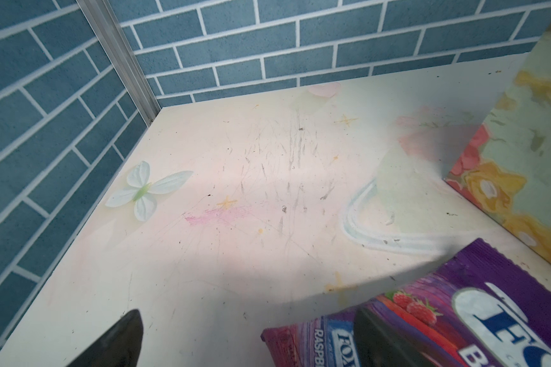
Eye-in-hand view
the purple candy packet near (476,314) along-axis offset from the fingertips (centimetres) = 2.0
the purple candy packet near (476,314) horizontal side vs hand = right
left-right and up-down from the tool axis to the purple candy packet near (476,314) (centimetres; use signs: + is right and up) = [13.7, -3.1]
